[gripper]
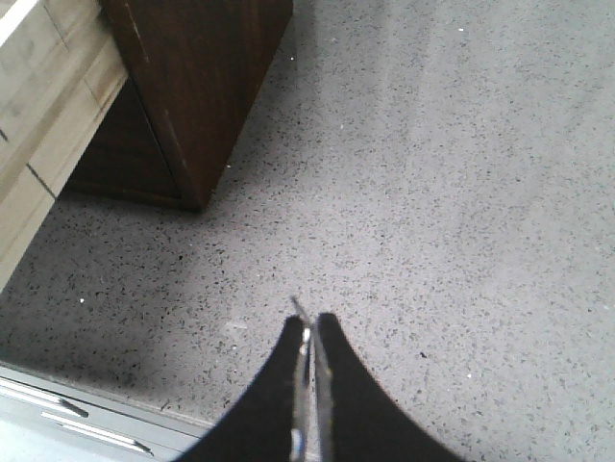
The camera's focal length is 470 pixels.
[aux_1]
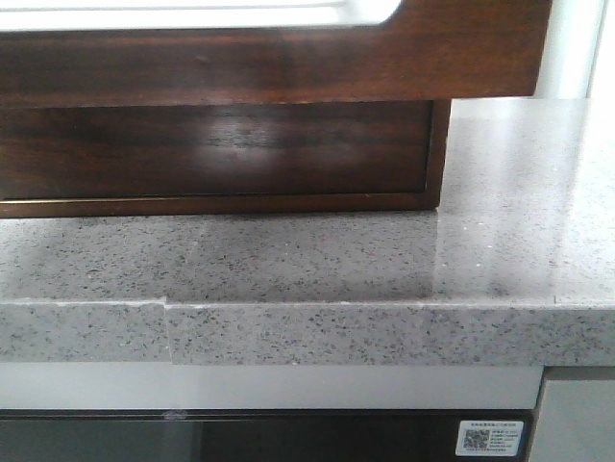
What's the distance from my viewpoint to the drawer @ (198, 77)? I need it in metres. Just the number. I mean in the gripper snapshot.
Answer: 0.279
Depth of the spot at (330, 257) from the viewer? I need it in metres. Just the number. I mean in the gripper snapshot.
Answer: 0.307
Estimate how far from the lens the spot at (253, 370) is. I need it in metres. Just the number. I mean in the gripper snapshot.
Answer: 0.268
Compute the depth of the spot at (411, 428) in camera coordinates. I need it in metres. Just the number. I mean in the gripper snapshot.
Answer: 0.070
